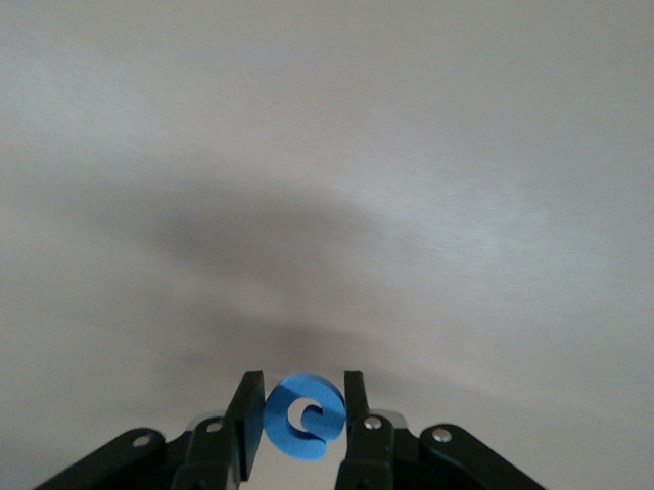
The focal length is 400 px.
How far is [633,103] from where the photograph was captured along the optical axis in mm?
191

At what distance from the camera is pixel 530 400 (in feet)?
0.661

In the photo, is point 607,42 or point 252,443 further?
point 607,42

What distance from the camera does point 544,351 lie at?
20.0 cm

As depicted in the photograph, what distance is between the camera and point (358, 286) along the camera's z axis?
0.201m

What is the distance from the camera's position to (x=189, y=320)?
0.674 ft

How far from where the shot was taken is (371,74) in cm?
19.5

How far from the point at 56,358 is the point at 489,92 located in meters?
0.263

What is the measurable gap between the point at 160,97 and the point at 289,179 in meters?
0.078

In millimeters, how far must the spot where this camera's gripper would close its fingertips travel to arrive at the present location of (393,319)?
62

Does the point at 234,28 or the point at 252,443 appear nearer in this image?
the point at 252,443

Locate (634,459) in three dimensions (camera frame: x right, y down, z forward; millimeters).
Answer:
(156, 109, 201)

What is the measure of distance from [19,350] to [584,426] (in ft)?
0.981

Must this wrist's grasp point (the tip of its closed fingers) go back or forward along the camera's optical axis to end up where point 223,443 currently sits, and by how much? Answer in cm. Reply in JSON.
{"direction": "back", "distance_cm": 5.7}

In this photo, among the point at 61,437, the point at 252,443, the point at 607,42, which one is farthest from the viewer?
the point at 61,437

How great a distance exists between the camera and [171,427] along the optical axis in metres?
0.209

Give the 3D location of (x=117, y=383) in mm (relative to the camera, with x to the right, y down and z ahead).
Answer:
(-113, 73, 209)

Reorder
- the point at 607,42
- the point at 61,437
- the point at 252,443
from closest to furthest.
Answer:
the point at 252,443 → the point at 607,42 → the point at 61,437

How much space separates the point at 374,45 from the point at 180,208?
5.01 inches

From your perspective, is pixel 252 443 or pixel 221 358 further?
pixel 221 358

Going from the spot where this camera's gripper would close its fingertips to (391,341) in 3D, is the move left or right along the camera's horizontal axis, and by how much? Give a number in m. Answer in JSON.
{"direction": "right", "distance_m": 0.043}

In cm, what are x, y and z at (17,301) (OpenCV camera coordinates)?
(-16.6, 2.9, 20.8)

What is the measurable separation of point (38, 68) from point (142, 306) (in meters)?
0.133

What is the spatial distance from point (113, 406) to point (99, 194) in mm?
113

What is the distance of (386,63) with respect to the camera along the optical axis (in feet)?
0.637

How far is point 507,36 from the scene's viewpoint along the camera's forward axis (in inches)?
7.52

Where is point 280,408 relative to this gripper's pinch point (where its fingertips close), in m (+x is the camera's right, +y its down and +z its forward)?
(-0.008, 0.003, -0.011)
